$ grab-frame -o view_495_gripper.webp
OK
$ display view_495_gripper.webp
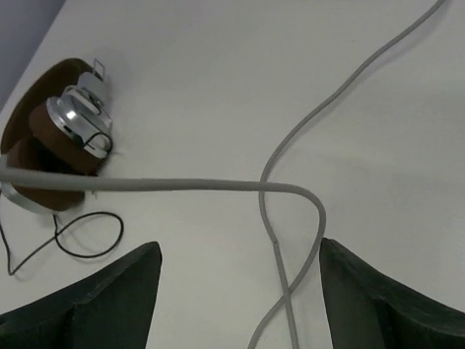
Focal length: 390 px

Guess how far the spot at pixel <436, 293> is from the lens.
around 8.1 inches

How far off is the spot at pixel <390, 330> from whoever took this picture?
around 2.8 inches

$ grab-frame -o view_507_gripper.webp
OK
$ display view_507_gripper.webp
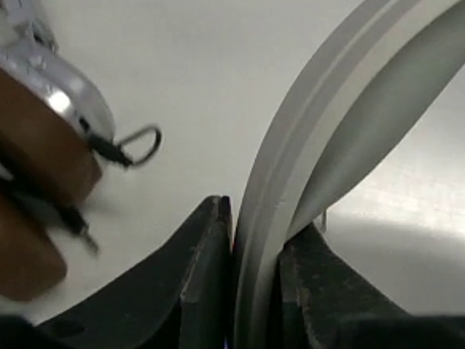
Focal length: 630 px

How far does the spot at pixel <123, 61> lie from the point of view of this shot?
around 13.2 inches

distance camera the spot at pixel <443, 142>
around 12.5 inches

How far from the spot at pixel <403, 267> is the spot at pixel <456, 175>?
around 2.2 inches

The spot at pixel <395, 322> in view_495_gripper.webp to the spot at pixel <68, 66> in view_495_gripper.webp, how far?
around 19.3 inches

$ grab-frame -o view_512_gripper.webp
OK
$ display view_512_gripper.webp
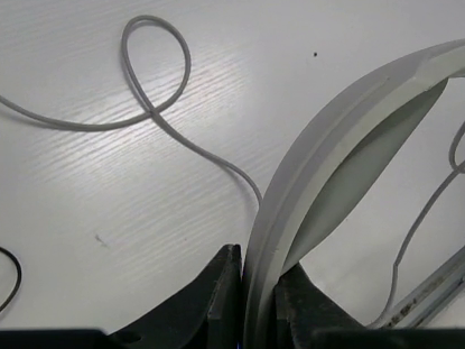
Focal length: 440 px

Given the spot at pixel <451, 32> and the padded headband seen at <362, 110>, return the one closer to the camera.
the padded headband seen at <362, 110>

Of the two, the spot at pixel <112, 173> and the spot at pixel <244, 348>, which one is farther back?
the spot at pixel <112, 173>

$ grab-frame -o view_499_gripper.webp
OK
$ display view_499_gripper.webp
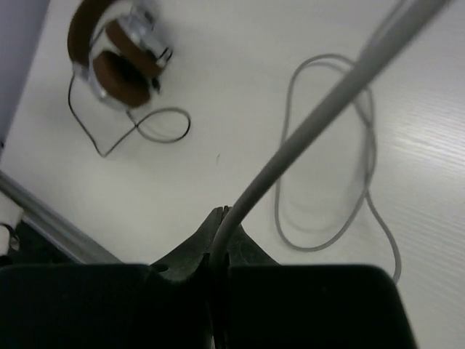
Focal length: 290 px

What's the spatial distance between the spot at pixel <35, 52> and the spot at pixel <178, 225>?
around 18.2 inches

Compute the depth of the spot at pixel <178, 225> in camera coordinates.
around 14.6 inches

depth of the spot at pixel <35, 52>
around 21.3 inches

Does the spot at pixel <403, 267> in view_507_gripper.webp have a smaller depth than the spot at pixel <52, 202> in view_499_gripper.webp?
yep

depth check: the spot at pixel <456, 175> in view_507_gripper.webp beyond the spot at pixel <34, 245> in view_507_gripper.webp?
yep

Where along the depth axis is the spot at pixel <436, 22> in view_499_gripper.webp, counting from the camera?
around 10.4 inches

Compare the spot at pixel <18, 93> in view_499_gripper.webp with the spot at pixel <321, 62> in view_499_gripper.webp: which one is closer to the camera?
the spot at pixel <321, 62> in view_499_gripper.webp

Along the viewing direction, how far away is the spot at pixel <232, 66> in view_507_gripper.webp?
around 13.1 inches

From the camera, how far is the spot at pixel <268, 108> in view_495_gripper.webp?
around 12.8 inches

